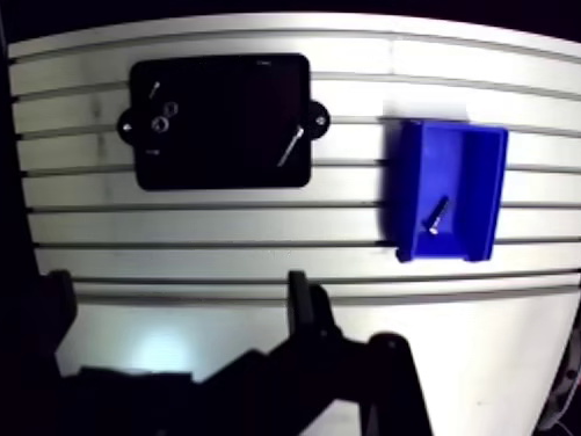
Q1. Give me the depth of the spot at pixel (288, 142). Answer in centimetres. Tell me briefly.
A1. Roughly 49.6cm from the viewpoint.

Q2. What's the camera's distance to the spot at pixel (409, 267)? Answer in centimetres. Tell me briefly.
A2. The spot at pixel (409, 267) sits about 55.5cm away.

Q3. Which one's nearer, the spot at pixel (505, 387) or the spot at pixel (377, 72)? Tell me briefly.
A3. The spot at pixel (377, 72), it seems.

